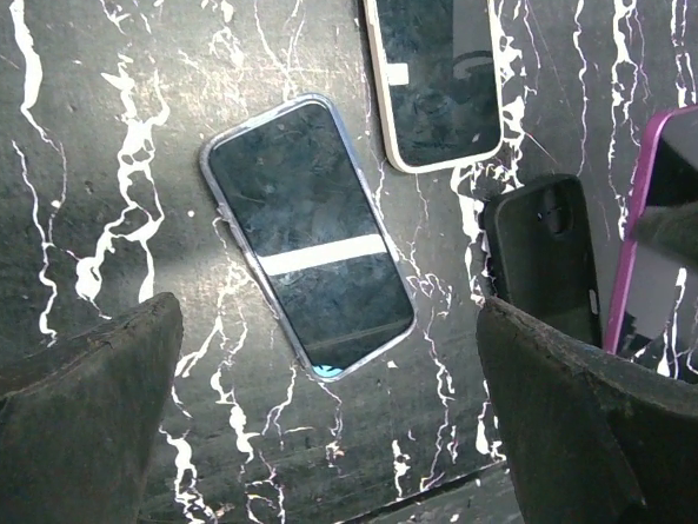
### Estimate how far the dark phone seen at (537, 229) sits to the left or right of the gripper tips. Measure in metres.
Roughly 0.136 metres to the right for the dark phone seen at (537, 229).

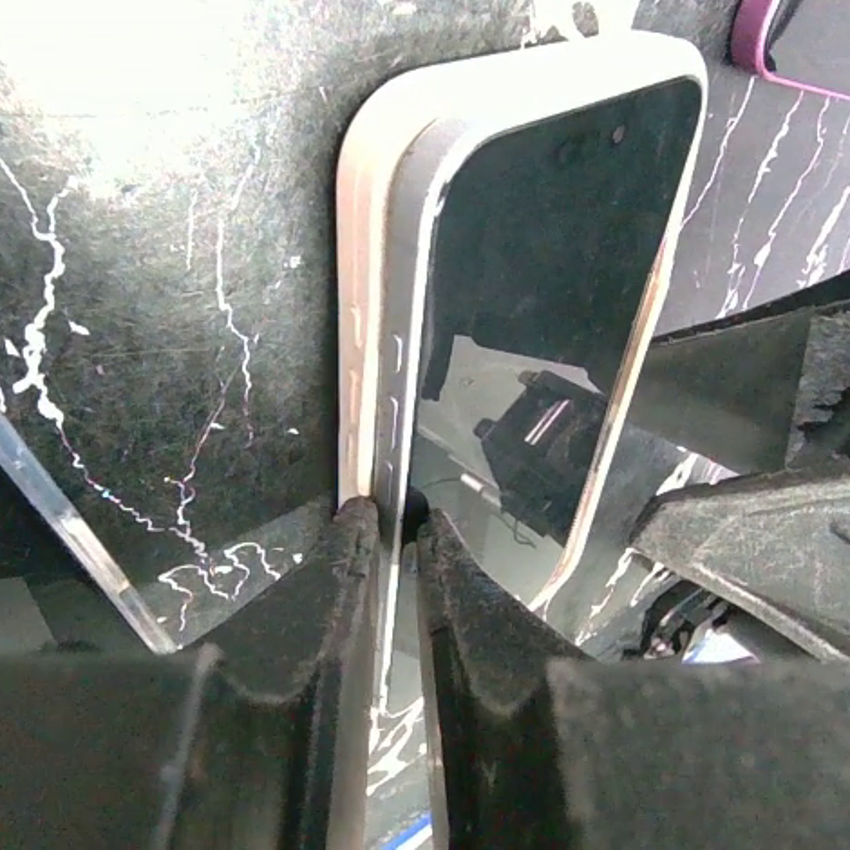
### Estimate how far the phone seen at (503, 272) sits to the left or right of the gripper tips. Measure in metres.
Roughly 0.017 metres to the right for the phone seen at (503, 272).

